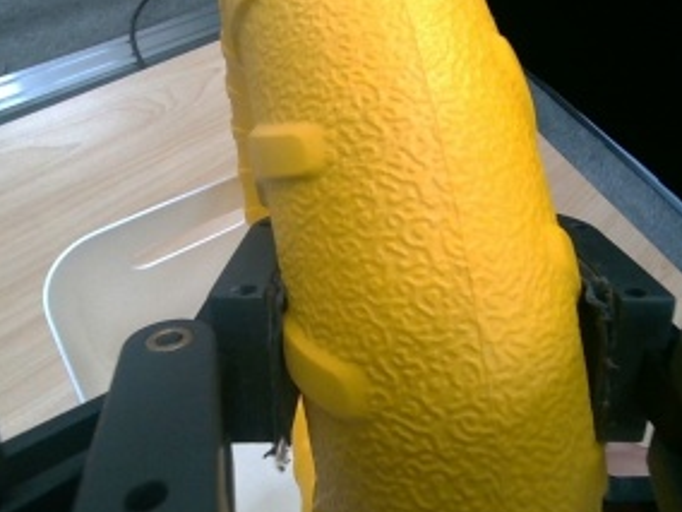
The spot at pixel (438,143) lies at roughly 0.072 m from the camera.
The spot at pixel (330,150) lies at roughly 0.075 m from the camera.
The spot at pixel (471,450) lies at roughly 0.067 m from the camera.
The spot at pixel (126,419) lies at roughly 0.062 m from the camera.
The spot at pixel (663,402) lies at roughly 0.073 m from the camera.
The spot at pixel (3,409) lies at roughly 0.367 m from the camera.
